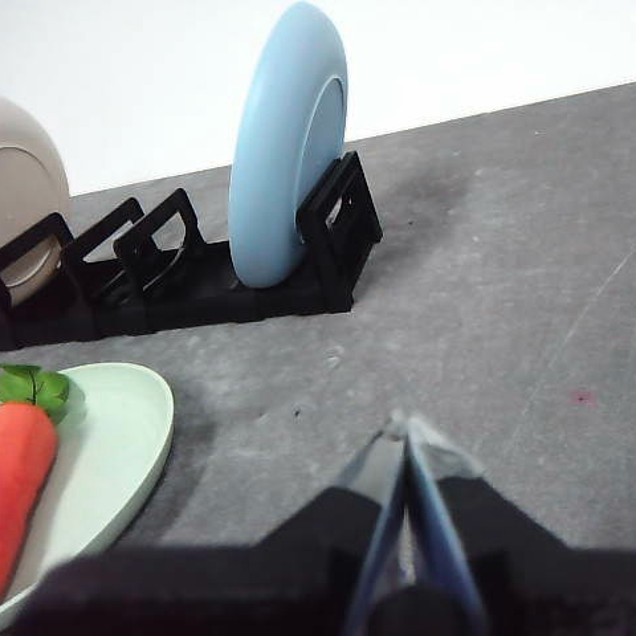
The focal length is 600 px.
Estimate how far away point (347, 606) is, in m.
0.07
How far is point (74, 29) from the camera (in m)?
0.73
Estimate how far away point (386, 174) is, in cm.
64.0
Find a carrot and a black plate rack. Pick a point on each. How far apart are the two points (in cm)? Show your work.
Carrot: at (16, 440), depth ≈ 33.3 cm
Black plate rack: at (149, 290), depth ≈ 48.3 cm
Offset in the image plane ≈ 9.0 cm
Depth offset = 48.3 - 33.3 = 15.0 cm
Distance = √(offset in the image plane² + depth offset²) = √(9.0² + 15.0²) = 17.5 cm
